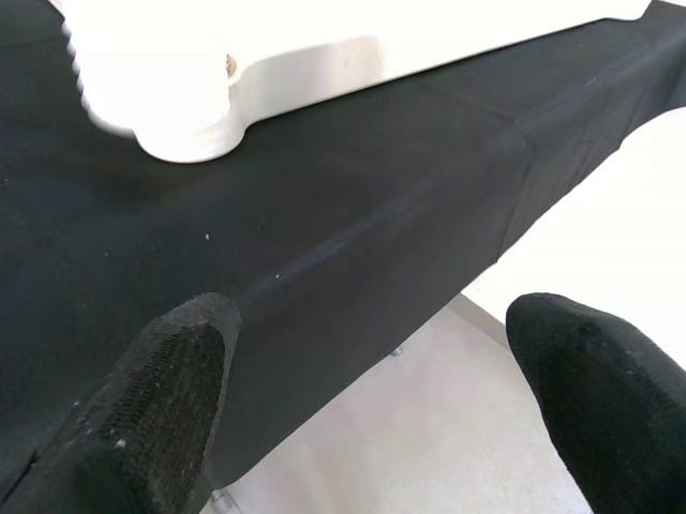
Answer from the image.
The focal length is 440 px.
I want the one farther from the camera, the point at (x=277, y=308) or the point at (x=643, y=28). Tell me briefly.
The point at (x=643, y=28), it's more distant.

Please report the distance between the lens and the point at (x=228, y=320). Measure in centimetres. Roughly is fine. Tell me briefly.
I'd say 9 cm.

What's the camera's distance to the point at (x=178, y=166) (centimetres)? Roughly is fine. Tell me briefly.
Depth: 21 cm.

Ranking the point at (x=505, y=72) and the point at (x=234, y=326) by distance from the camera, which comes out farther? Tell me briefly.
The point at (x=505, y=72) is the more distant one.

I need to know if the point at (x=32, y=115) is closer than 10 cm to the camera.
Nope.

